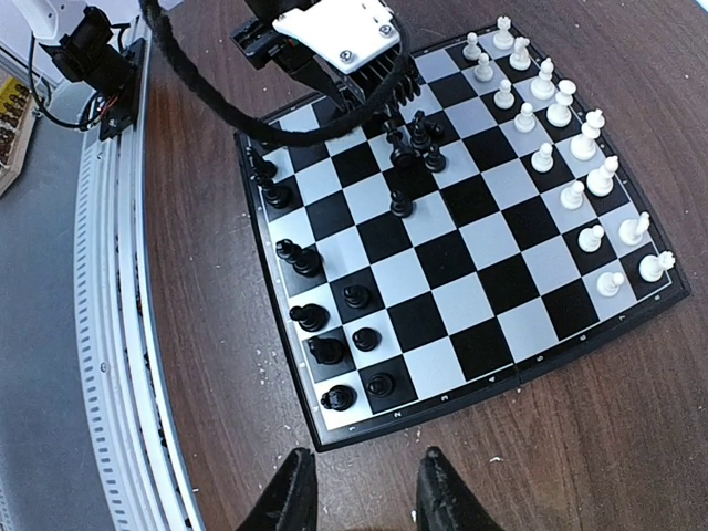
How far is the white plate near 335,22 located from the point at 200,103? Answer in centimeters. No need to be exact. 26 cm.
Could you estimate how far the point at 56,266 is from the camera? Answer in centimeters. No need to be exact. 38 cm.
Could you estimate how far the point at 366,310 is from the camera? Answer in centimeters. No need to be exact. 25 cm.
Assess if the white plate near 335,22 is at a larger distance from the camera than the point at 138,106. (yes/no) No.
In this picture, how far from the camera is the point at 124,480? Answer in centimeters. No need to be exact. 28 cm.
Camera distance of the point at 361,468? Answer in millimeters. 236 mm.
